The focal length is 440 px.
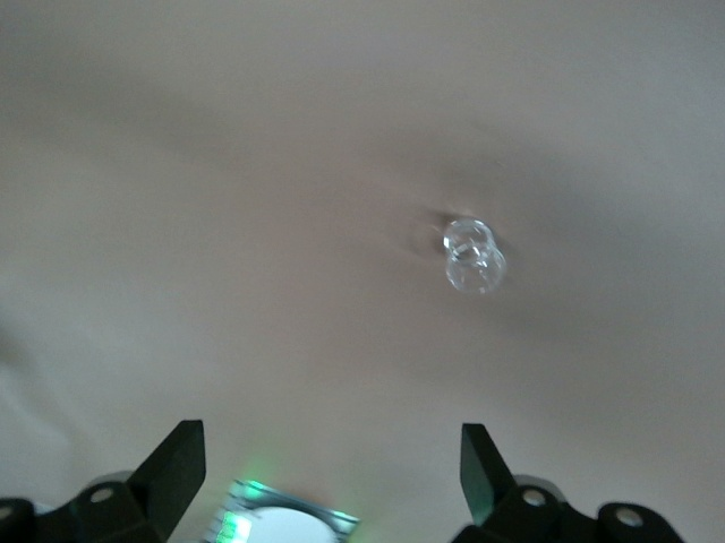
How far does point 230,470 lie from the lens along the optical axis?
0.630 meters

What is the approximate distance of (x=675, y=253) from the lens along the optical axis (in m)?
0.401

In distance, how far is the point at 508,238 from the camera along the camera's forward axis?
0.410 meters

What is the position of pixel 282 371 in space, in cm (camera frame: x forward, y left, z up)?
(52.3, 9.8, -11.7)

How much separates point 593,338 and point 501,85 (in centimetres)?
27.7

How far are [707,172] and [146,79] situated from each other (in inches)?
18.85

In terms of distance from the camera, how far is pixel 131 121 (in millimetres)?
389

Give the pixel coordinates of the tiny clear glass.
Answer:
[475,255]

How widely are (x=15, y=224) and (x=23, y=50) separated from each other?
181mm

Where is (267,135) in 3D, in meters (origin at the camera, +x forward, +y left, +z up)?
(0.384, 0.085, 0.121)

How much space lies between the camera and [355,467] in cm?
60.0

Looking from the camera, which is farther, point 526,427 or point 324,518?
point 324,518

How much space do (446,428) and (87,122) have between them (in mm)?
506

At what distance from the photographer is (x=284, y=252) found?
44.1 centimetres

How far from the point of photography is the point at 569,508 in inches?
4.19

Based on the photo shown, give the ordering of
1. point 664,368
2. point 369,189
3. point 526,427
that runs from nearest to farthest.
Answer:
1. point 369,189
2. point 664,368
3. point 526,427

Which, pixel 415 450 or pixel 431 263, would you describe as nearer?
pixel 431 263

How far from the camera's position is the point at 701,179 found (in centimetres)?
36.5
